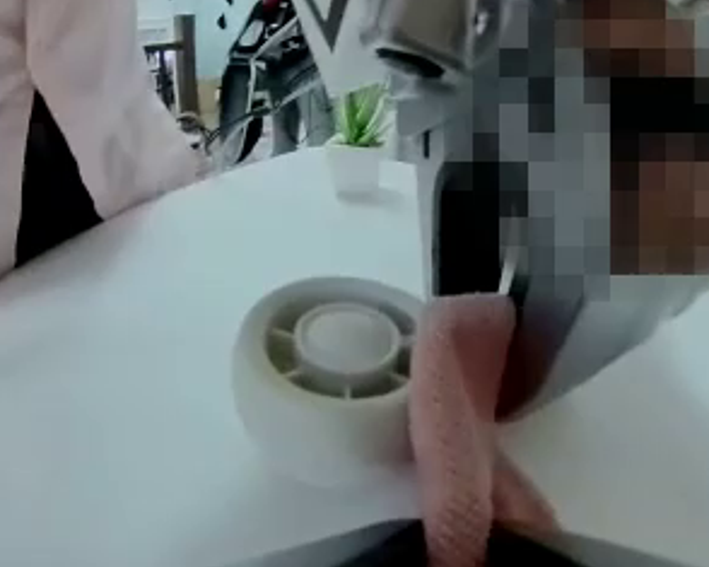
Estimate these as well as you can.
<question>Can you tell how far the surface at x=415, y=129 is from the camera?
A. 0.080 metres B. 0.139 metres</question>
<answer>B</answer>
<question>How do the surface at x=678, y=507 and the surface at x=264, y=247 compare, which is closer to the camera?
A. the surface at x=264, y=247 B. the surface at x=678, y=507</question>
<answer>B</answer>
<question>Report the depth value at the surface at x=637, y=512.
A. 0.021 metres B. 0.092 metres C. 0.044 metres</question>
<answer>B</answer>
